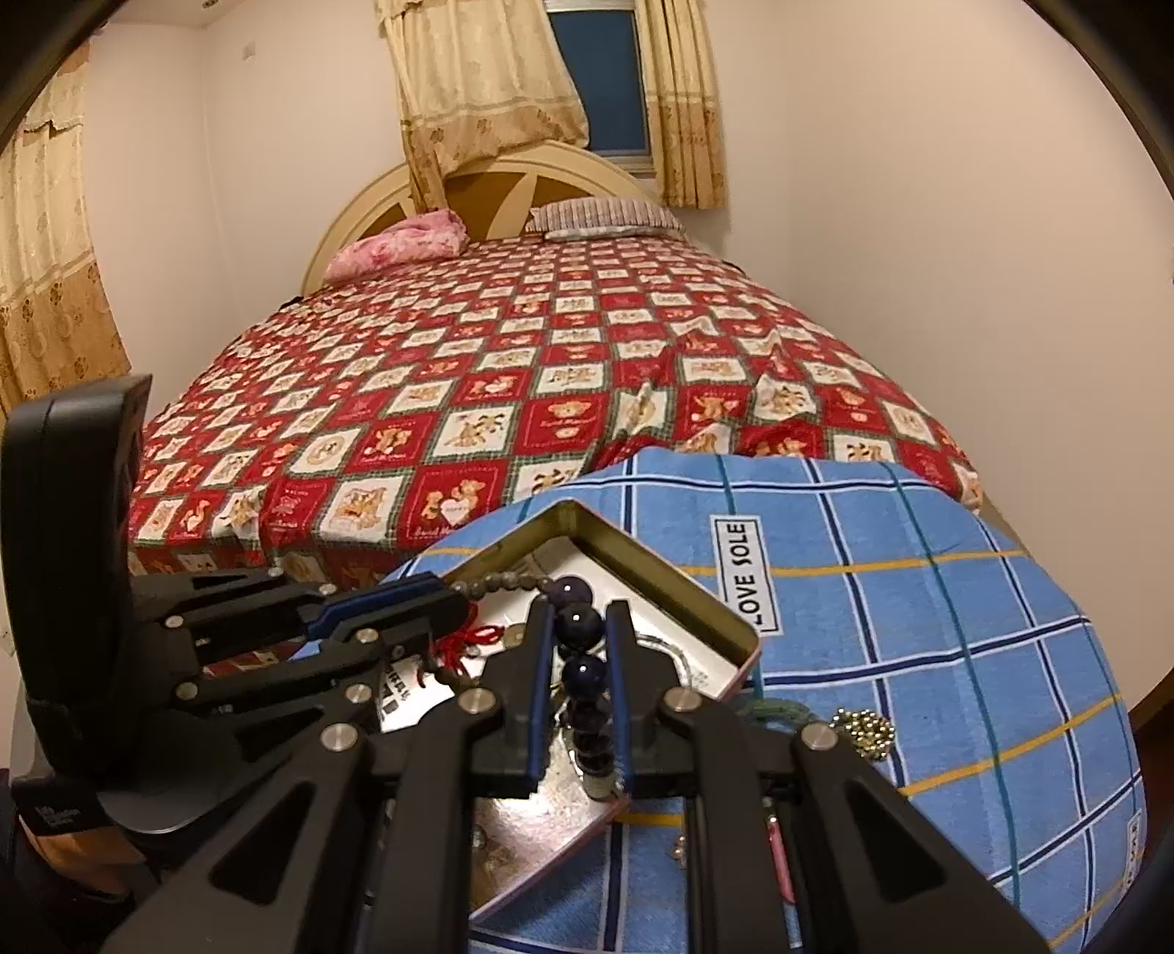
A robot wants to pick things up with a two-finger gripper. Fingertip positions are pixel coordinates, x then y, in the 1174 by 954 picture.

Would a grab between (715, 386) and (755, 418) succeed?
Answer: No

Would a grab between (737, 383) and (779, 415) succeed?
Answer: Yes

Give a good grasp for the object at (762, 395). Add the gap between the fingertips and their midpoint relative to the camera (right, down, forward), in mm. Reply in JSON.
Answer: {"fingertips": [[745, 392], [787, 393]], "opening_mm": 51, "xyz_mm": [214, -120, 452]}

